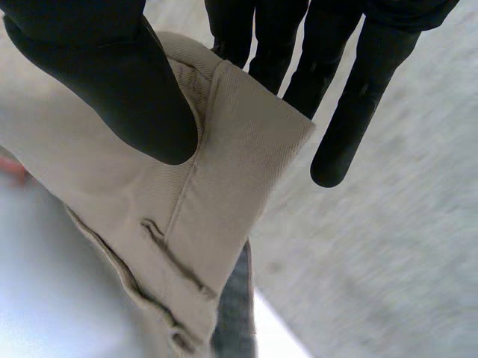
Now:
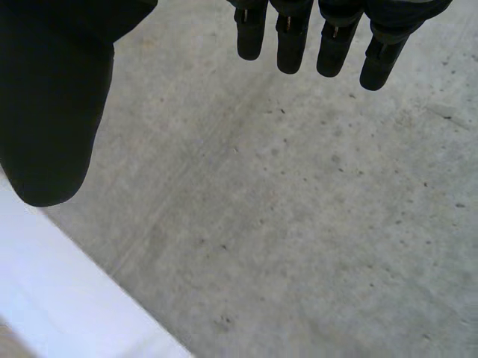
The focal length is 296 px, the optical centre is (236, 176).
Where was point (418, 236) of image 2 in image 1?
[469, 224]
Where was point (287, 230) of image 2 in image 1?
[339, 201]
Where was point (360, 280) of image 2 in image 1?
[399, 254]
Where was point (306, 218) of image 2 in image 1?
[358, 192]
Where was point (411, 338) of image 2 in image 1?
[438, 312]
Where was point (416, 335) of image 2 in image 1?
[444, 310]
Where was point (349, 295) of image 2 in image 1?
[387, 265]
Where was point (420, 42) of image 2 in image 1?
out of view
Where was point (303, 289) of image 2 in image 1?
[345, 252]
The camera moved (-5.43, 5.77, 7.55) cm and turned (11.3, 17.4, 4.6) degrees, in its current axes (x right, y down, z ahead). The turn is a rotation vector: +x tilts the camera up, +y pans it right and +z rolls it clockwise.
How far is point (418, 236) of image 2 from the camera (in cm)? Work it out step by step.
Match in image 1: (469, 224)
Lens distortion: small
With the camera's turn undone = (469, 224) rotated by (-11.3, -17.4, -4.6) degrees = (359, 260)
Parallax in x = 359 − 418 = -59 px
Pixels from centre = 359 − 236 = 123 px
Depth = (focal length × move right − pixels from centre × move ahead) / parallax = (296 × (-5.43) − 123 × 7.55) / (-59) = (-1607.28 − 928.65) / (-59) = -2535.93 / (-59) = 43.0 cm
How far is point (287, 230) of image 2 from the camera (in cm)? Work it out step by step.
Match in image 1: (339, 201)
Lens distortion: small
With the camera's turn undone = (339, 201) rotated by (-11.3, -17.4, -4.6) degrees = (251, 254)
Parallax in x = 251 − 287 = -36 px
Pixels from centre = 251 − 236 = 15 px
Depth = (focal length × move right − pixels from centre × move ahead) / parallax = (296 × (-5.43) − 15 × 7.55) / (-36) = (-1607.28 − 113.25) / (-36) = -1720.53 / (-36) = 47.8 cm
